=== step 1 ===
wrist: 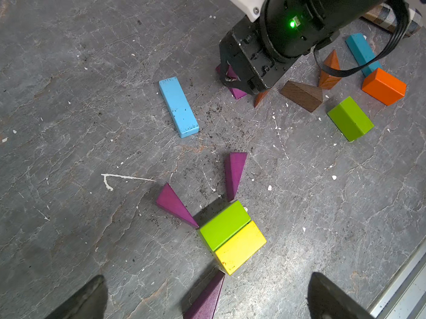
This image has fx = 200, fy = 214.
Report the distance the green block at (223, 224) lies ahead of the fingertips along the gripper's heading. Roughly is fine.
around 126 millimetres
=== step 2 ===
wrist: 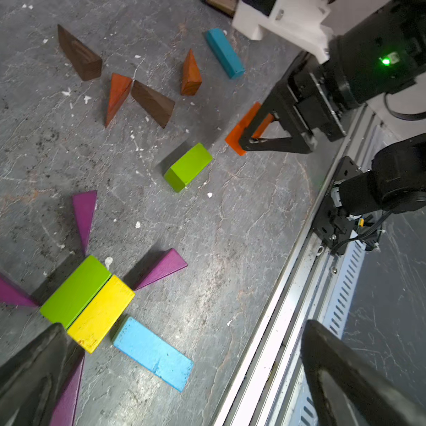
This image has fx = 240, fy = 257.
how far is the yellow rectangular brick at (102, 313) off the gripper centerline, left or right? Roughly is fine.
76 millimetres to the left
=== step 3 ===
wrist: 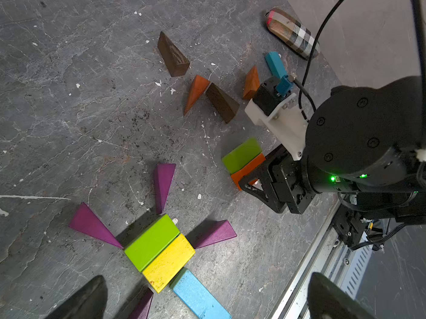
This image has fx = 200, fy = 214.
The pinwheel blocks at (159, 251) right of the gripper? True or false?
false
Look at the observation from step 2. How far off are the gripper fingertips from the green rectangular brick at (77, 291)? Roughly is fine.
around 158 millimetres
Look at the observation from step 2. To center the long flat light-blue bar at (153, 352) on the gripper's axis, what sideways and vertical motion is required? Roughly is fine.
30 millimetres to the left, 147 millimetres down
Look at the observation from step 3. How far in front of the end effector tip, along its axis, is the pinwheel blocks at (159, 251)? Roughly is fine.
around 108 millimetres
